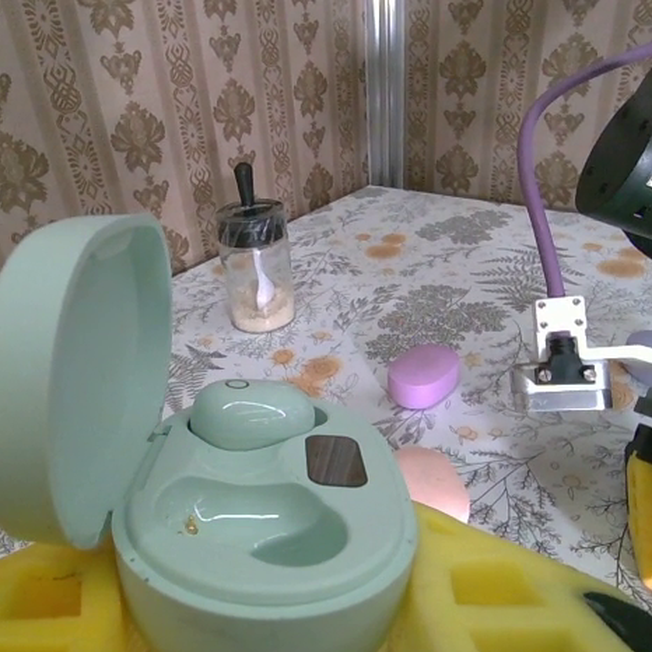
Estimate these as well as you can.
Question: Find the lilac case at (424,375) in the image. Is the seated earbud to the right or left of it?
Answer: left

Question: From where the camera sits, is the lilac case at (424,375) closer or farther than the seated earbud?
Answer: farther

